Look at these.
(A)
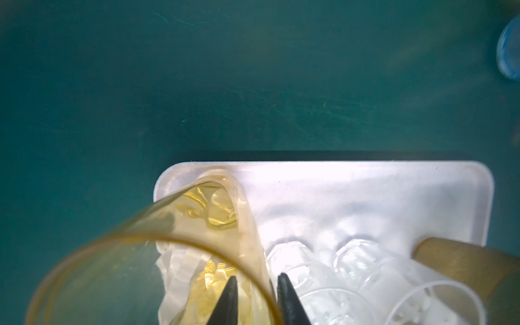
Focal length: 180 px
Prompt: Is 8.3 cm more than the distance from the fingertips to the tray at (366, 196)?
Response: no

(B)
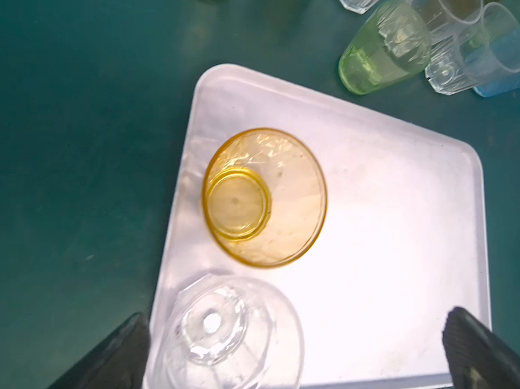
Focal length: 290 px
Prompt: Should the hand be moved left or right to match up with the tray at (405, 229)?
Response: right

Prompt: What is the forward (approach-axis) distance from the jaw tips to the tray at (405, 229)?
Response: about 20.2 cm

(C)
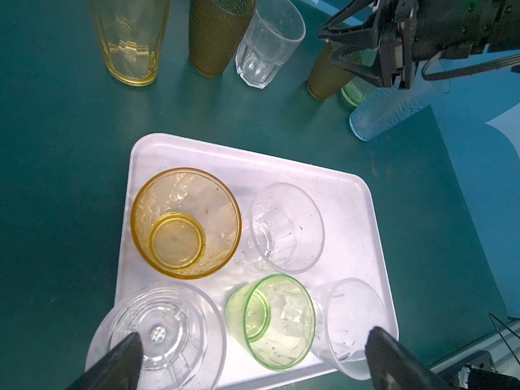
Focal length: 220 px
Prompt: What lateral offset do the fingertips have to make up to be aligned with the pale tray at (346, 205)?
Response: 16.2 cm right

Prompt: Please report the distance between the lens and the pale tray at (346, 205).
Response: about 37.7 cm

